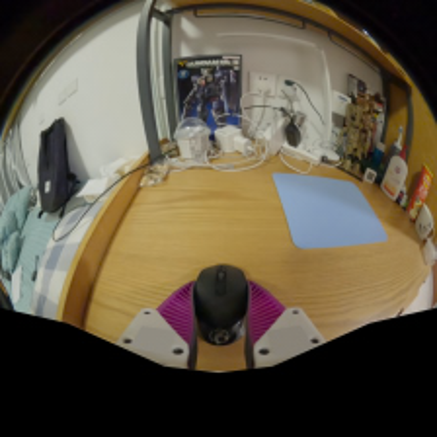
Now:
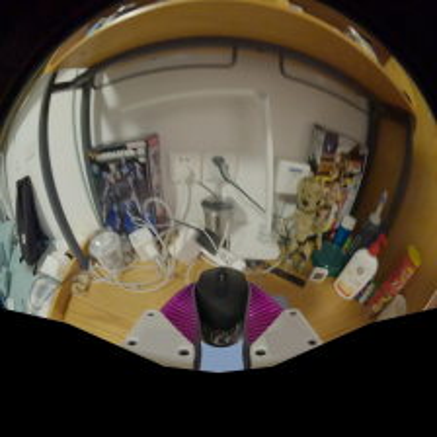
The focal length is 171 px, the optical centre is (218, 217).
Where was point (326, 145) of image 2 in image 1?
[359, 87]
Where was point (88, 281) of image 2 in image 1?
[168, 170]
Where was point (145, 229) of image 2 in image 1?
[230, 126]
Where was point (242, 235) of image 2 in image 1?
[308, 143]
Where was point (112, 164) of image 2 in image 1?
[205, 70]
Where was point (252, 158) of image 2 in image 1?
[312, 86]
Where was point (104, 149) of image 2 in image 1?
[198, 58]
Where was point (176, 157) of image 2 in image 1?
[256, 75]
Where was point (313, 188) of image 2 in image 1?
[357, 108]
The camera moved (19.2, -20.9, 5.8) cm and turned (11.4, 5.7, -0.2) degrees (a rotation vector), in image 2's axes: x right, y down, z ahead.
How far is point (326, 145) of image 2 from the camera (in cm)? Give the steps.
Same point in image 1: (359, 87)
Lens distortion: too large to triangulate
Depth by eye ≈ 33.3 cm
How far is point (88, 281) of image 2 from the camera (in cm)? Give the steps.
Same point in image 1: (168, 170)
Lens distortion: too large to triangulate
Depth by eye ≈ 33.3 cm
